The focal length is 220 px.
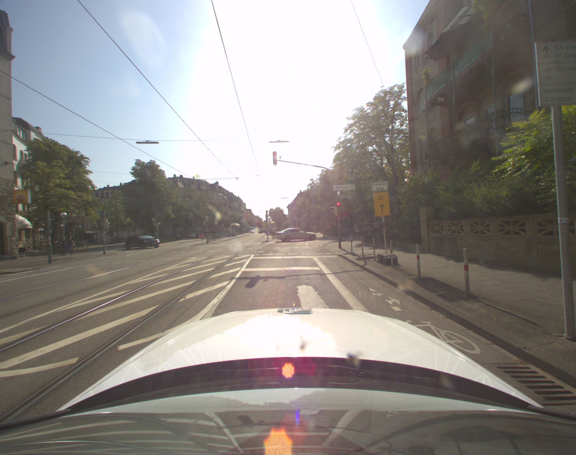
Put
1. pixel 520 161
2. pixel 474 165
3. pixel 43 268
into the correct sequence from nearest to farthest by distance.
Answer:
pixel 520 161
pixel 474 165
pixel 43 268

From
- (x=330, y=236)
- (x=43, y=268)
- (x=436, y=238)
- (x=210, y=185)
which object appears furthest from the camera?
(x=210, y=185)

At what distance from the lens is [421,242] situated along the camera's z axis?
9.80 meters

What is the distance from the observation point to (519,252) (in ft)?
19.3

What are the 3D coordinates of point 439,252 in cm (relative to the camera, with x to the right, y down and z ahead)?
(599, 106, 875)

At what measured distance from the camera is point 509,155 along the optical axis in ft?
22.6

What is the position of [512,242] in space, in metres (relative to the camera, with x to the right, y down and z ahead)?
(6.19, 0.45, 6.06)

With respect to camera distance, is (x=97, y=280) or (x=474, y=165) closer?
(x=97, y=280)

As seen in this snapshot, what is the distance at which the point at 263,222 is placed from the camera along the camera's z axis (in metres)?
27.0

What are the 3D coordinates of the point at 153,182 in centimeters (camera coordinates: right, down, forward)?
(-2123, -657, 3309)

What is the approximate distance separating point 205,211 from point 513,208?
177ft

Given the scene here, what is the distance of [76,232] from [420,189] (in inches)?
2306

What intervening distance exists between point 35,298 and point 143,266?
458cm

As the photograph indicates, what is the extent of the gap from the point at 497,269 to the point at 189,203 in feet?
180

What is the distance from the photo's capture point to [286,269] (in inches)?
315

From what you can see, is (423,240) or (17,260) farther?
(17,260)

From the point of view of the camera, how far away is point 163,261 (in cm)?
1180

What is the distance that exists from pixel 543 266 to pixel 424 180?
4.99 metres

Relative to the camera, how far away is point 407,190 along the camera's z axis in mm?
10779

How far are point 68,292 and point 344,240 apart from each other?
19797 millimetres

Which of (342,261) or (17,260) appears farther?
(17,260)

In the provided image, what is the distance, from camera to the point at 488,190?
6878 mm

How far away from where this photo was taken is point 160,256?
50.3 ft
